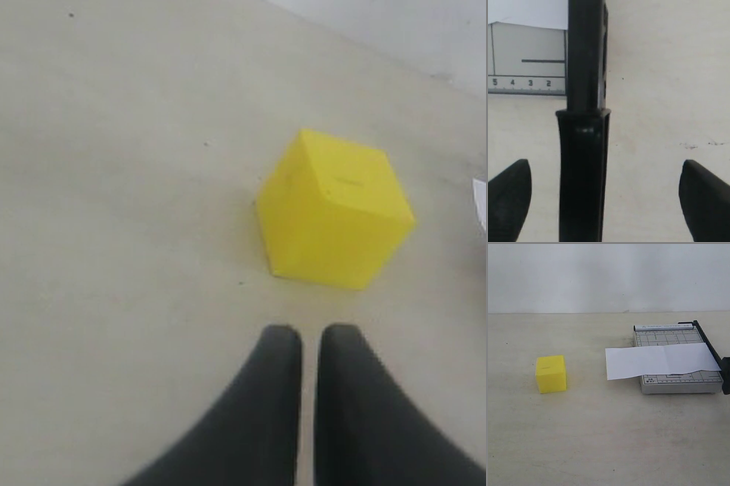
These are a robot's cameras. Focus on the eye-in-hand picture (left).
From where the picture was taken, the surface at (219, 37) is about 56.5 centimeters away.
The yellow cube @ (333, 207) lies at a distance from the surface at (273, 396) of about 27.5 centimeters.
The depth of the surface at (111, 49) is 48.2 centimeters.
